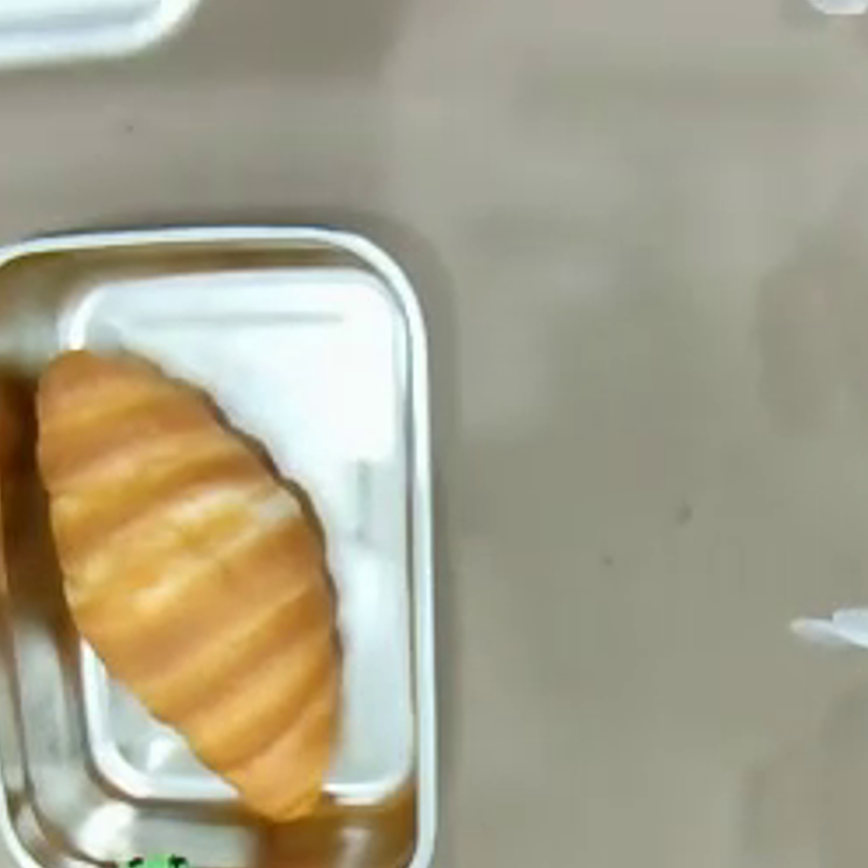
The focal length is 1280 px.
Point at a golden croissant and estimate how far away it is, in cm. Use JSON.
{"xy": [190, 554], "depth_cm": 32.7}
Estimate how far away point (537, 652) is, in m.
0.376
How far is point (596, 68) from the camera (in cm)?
33.2
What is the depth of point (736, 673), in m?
0.375
